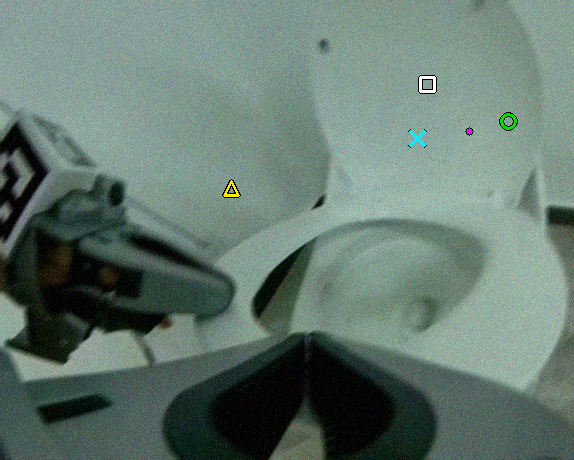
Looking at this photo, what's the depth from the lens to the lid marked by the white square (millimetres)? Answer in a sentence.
It's 251 millimetres away.
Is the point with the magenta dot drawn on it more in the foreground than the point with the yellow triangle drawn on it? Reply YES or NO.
YES
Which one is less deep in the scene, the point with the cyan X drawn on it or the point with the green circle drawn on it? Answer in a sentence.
The closer one is the point with the green circle drawn on it.
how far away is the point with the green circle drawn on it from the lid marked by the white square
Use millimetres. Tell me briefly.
About 129 millimetres.
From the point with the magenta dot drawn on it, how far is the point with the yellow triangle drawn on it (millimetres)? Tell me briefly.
Best guess: 771 millimetres.
